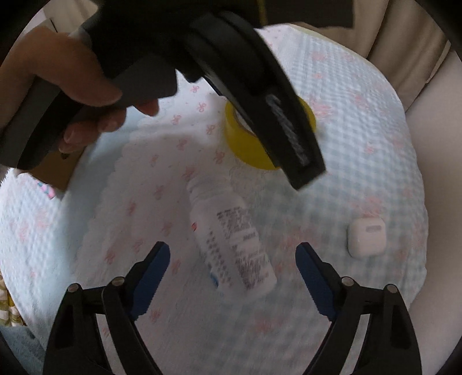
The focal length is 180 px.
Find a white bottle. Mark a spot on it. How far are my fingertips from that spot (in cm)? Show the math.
Where the fingertips would meet: at (233, 245), depth ~ 12.9 cm
White bottle: at (231, 239), depth ~ 11.5 cm
Ahead = object depth - fingertip depth = 11.5 - 12.9 = -1.4 cm
Right of the fingertips ~ -0.1 cm
Down from the fingertips ~ -0.8 cm
Distance = sqrt(ahead**2 + right**2 + down**2) = sqrt((-1.4)**2 + (-0.1)**2 + (-0.8)**2) = 1.6 cm
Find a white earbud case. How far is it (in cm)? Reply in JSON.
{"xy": [366, 236], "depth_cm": 14.0}
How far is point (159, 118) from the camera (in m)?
0.197
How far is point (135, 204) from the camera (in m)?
0.166
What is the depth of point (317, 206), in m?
0.166
